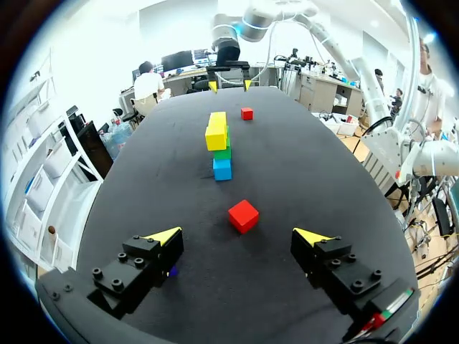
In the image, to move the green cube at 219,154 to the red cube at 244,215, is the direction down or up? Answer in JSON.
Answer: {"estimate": "down"}
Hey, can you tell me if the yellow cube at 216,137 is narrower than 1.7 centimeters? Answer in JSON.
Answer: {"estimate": false}
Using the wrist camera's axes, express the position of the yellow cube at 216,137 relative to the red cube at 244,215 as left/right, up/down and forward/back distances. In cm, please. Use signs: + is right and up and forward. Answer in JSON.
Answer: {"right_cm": -4.2, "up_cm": 11.1, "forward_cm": 3.4}
